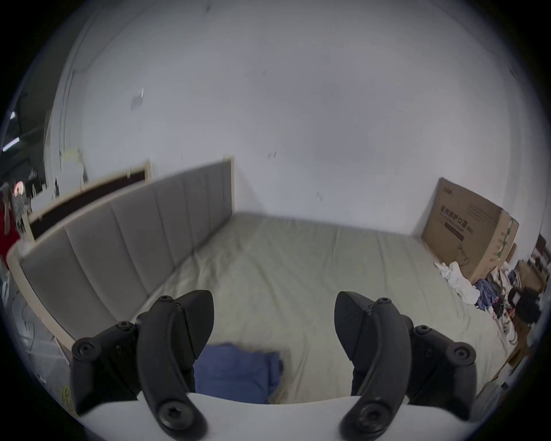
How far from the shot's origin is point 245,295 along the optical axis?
1.697ft

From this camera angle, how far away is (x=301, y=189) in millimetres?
1051

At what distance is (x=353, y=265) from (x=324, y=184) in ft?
1.791

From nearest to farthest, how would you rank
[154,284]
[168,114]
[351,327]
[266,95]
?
[351,327] < [154,284] < [266,95] < [168,114]

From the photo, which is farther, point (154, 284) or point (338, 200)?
point (338, 200)

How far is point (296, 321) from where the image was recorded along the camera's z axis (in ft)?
1.416

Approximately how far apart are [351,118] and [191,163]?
3.812ft

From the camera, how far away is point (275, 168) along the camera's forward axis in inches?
40.30

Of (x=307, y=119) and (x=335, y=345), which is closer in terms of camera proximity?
(x=335, y=345)

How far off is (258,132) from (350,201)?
75.5 centimetres

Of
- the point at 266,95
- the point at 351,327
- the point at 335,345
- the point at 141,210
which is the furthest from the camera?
the point at 266,95

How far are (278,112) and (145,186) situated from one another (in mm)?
840

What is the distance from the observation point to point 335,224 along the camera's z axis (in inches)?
41.85

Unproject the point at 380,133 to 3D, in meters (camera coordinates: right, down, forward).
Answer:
(0.648, -0.542, 0.783)

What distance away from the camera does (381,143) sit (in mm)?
808

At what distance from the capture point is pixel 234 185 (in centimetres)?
112.3

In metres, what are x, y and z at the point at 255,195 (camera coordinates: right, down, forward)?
(-0.142, -0.183, 1.128)

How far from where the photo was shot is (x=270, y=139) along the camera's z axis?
37.34 inches

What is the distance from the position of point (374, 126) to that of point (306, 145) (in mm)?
457

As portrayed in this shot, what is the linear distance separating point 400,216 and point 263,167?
105.3 centimetres

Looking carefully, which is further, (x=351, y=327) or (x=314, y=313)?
(x=314, y=313)

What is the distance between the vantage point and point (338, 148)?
89.0cm

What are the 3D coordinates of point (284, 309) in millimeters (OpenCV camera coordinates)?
(28, 282, 475)
